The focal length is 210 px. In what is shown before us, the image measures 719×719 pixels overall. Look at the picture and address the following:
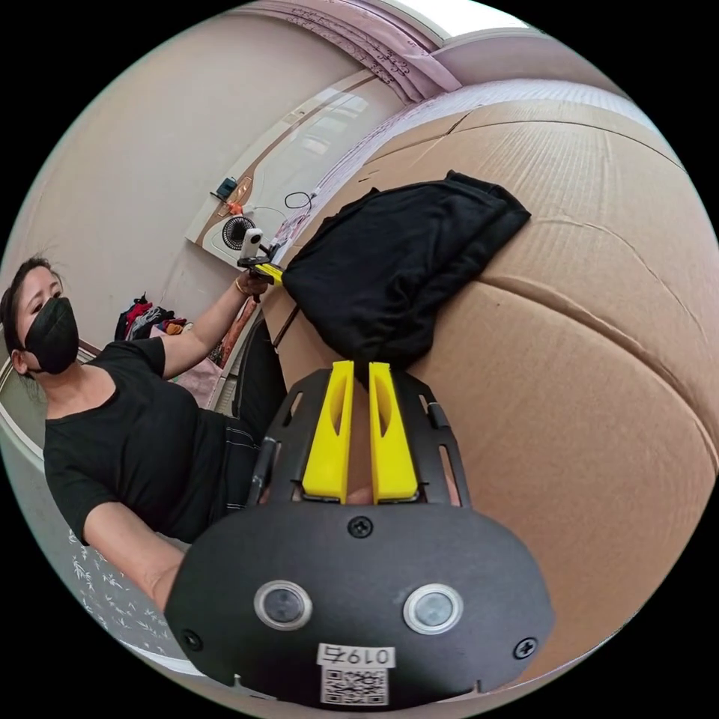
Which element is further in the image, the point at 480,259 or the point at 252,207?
the point at 252,207

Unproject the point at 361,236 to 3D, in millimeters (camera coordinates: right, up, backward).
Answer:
(1, 298, -435)

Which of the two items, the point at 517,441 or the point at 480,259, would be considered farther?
the point at 480,259

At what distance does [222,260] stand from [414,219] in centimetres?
184.3

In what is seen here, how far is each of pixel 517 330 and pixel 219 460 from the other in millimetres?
699

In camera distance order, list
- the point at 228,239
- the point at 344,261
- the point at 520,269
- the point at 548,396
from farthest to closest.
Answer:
the point at 228,239, the point at 344,261, the point at 520,269, the point at 548,396

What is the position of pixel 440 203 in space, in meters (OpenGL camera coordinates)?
(0.135, 0.274, -0.280)

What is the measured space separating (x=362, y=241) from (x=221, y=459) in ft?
2.22

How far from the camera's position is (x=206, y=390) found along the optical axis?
4.825ft

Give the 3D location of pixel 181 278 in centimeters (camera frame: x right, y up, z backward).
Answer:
(-169.9, 81.5, -145.6)

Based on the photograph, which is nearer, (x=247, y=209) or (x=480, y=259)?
(x=480, y=259)

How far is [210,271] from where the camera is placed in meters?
1.55

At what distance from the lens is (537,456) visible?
0.400 feet

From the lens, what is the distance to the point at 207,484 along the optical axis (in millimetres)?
406

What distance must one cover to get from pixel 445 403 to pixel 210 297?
2255 millimetres

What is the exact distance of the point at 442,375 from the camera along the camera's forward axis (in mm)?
210

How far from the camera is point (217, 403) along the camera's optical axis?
1.48 m

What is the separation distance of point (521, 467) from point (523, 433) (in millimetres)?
28

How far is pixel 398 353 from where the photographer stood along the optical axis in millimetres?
234

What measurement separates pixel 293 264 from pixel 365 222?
0.949 feet

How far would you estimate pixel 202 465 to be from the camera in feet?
1.38

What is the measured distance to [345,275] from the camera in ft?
1.30

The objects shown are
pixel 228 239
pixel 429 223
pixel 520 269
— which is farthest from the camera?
pixel 228 239
